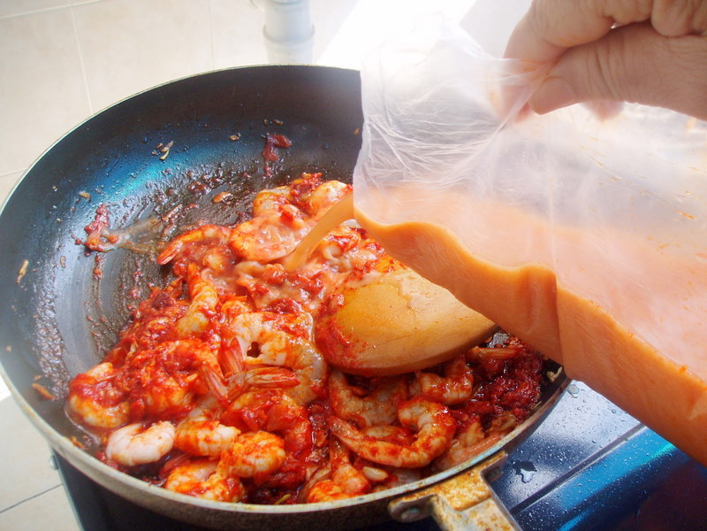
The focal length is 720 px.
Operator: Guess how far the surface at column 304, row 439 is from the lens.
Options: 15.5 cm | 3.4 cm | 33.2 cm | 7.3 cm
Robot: 33.2 cm
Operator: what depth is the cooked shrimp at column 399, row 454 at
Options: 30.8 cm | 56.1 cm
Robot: 30.8 cm
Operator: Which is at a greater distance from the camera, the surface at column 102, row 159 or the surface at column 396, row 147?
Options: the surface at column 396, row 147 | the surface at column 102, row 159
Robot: the surface at column 102, row 159
